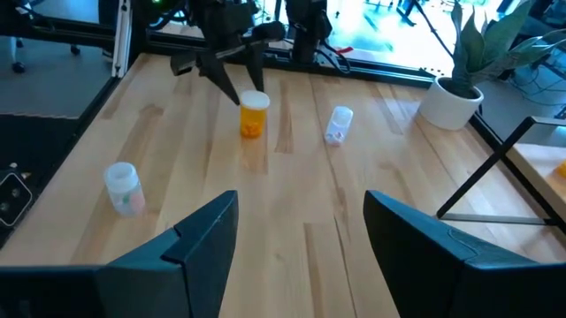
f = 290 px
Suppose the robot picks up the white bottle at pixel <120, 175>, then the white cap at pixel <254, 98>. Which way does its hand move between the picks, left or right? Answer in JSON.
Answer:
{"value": "right"}
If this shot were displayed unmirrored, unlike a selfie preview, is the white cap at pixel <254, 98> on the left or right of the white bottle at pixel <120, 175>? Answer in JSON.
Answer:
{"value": "right"}
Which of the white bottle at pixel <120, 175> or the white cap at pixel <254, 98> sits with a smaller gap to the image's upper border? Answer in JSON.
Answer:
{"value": "the white cap"}
